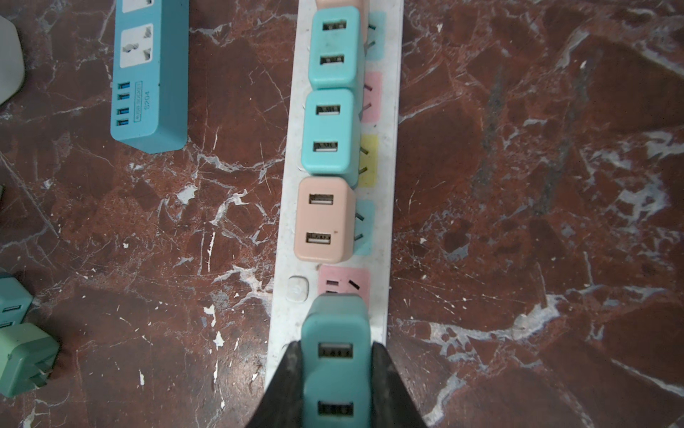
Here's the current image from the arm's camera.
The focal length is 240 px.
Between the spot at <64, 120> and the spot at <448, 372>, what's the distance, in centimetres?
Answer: ~43.3 cm
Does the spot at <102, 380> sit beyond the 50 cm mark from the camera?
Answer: no
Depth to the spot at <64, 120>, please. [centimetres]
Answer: Close to 26.2 cm.
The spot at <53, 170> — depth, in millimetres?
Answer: Approximately 258 mm.
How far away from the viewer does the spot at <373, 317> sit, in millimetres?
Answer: Looks like 153 mm.
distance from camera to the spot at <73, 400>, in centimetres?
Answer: Roughly 22.7 cm.
